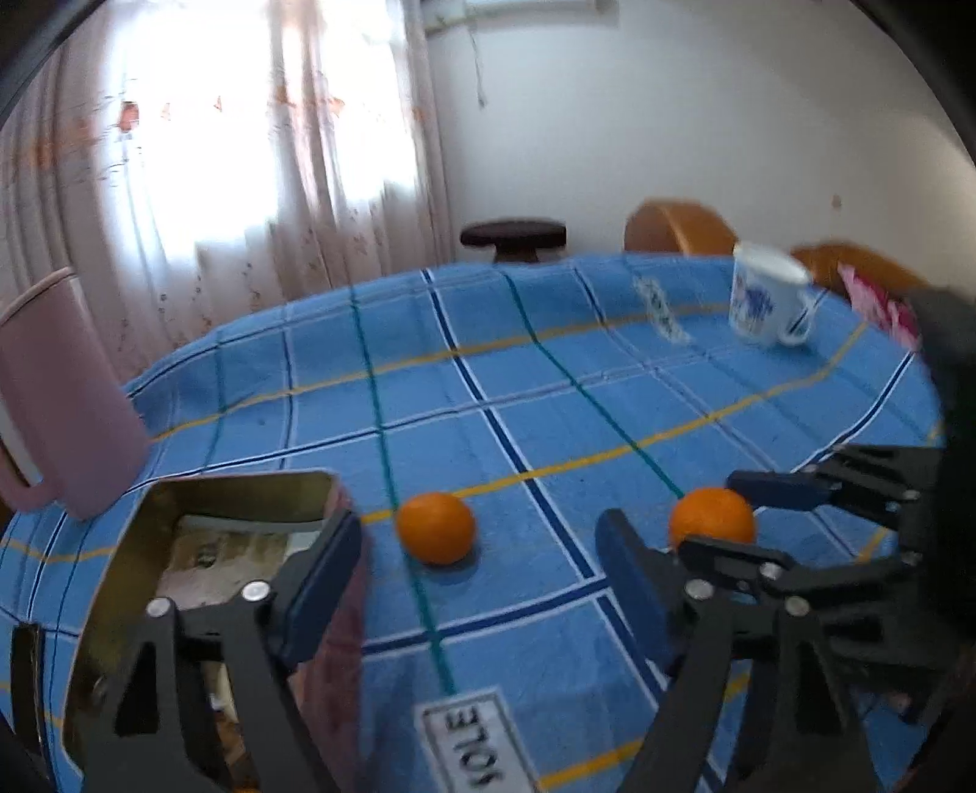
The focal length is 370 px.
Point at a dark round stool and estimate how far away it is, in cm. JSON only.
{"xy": [516, 240], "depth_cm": 182.7}
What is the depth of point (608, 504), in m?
0.20
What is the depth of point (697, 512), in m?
0.15
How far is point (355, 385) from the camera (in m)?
0.32
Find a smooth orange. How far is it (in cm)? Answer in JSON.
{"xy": [435, 524], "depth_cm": 16.7}
